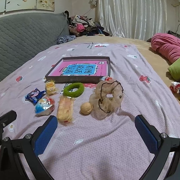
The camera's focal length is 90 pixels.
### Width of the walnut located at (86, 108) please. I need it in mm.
approximately 32 mm

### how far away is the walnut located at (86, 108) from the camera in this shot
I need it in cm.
approximately 24.3 cm

